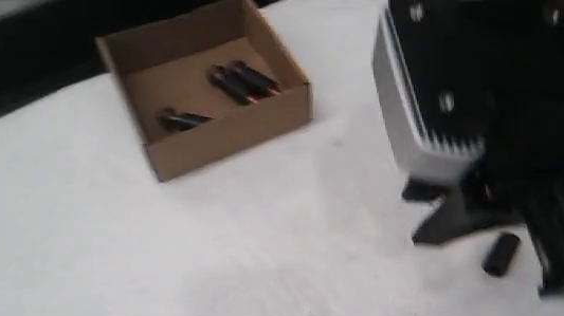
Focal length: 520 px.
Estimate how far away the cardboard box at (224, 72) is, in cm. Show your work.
Actual size ~ 16.3 cm
Opposite edges: (130, 111), (286, 48)
Size in the image = sqrt((286 - 130)**2 + (111 - 48)**2) = 168 px
Distance from the camera = focal length * actual size / size in the image = 520 * 16.3 / 168 = 50.5 cm
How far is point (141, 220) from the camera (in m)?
0.45
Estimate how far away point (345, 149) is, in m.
0.48
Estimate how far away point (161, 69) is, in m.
0.54
